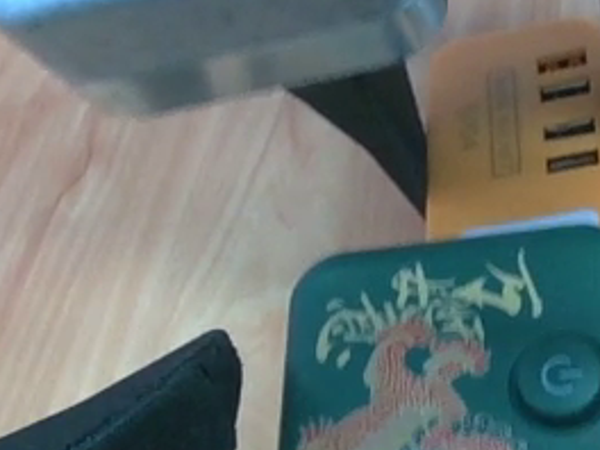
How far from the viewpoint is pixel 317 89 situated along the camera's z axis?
0.664 feet

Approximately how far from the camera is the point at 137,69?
10.2 centimetres

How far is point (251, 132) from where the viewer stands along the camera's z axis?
310mm

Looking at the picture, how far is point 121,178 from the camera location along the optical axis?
31.6 cm

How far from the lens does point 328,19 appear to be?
0.095 m

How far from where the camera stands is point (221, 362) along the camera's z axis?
147 mm

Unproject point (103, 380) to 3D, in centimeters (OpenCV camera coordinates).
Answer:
(-5.0, 4.1, 27.7)

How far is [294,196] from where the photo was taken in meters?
0.291

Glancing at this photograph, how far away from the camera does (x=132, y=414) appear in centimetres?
11.4

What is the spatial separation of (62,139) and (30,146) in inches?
0.42

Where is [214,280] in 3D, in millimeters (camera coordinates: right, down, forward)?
(-22, 15, 283)

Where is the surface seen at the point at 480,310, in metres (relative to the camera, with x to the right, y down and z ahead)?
(0.027, 0.012, 0.142)

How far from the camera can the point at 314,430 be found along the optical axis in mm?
142

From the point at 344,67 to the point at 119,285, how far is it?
20.0cm

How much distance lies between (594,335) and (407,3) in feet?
0.200

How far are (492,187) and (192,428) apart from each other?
11.4 cm
